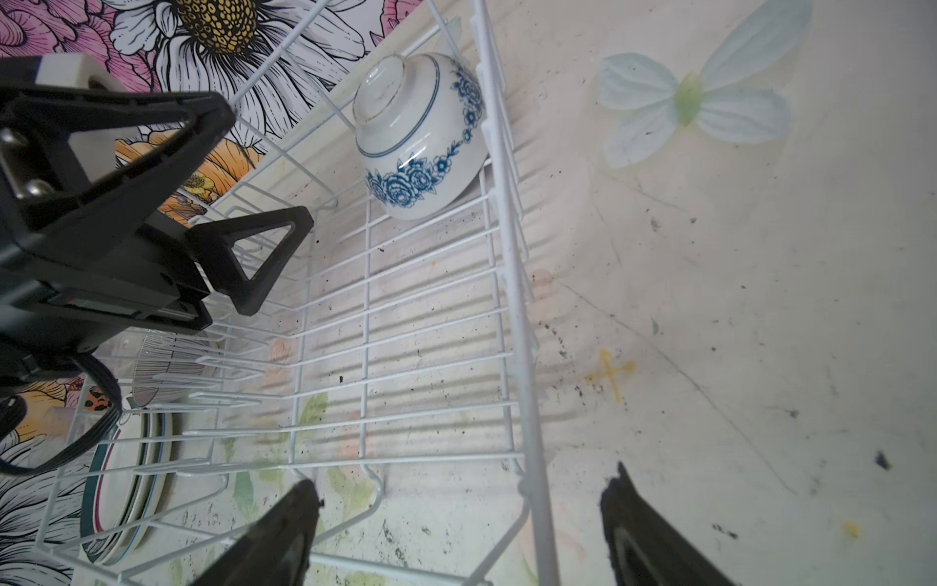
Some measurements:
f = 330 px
Report the horizontal and vertical correction that brings the gripper in line with the blue-patterned bowl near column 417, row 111. Measure in cm.
Approximately 2.3 centimeters left and 9.9 centimeters up.
distance gripper fingertips→the dish rack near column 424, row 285 in cm?
Approximately 18.6 centimeters.
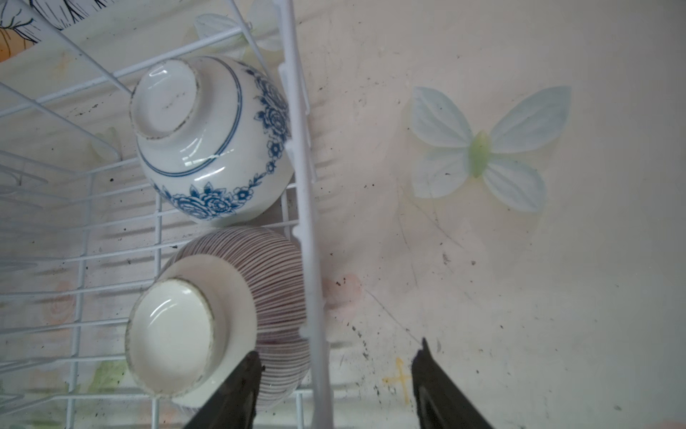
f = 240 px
Report the horizontal and vertical correction that brings the gripper in line with the small bowl near column 177, row 329. Measure in cm.
Approximately 7.0 centimeters left and 0.0 centimeters up.
